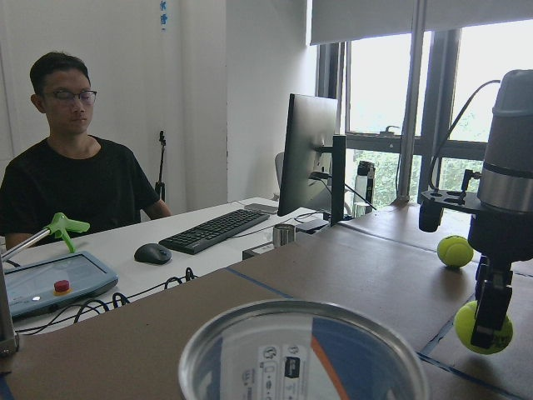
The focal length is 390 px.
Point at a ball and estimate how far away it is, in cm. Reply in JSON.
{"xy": [454, 250], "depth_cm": 77.1}
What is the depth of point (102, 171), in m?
1.418
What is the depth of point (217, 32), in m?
2.221
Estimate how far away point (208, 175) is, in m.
2.481
